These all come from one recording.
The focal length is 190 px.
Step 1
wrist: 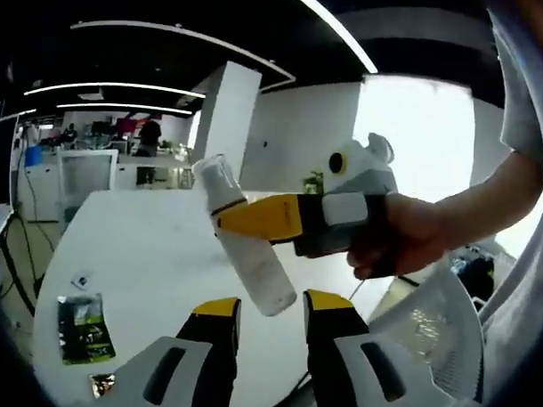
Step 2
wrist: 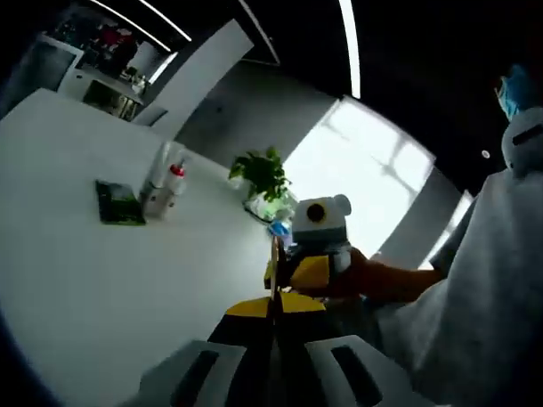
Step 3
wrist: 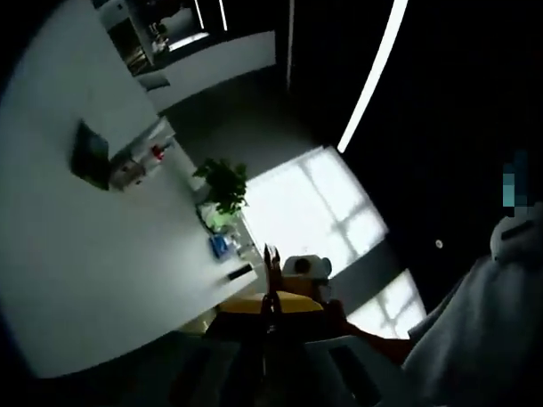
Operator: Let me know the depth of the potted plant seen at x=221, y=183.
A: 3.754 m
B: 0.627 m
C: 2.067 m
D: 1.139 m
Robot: D
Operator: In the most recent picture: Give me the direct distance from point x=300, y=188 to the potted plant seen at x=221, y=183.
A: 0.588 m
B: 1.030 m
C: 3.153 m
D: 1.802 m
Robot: D
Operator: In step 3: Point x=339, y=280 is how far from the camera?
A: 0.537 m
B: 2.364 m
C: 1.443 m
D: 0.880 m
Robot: B
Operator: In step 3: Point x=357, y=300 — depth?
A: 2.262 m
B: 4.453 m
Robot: A
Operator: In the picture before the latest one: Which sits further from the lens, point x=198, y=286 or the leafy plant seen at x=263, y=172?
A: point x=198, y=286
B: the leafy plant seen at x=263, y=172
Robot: B
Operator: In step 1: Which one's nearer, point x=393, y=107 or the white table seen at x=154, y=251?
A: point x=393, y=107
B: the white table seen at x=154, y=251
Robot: B
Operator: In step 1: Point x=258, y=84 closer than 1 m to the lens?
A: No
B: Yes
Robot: A
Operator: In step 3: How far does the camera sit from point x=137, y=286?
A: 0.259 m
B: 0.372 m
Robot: A
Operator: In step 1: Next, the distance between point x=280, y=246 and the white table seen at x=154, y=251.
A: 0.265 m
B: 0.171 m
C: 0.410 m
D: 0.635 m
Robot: C
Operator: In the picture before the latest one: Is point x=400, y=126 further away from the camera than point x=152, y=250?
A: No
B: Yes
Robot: B
